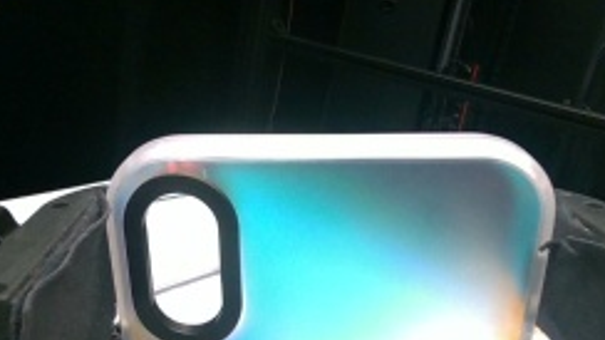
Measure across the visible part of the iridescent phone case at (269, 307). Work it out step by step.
Real size ≈ 6.5 cm
Edge pixels: (120, 307), (534, 307)
Size in pixels = 534 - 120 = 414 px
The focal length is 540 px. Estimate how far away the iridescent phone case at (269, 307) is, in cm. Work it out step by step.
Depth = focal length × real size / size in pixels = 540 × 6.5 / 414 = 8.5 cm
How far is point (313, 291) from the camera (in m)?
0.083
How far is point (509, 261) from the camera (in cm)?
8.1
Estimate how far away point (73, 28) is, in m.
1.057
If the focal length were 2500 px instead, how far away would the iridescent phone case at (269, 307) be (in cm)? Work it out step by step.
Depth = focal length × real size / size in pixels = 2500 × 6.5 / 414 = 39.3 cm
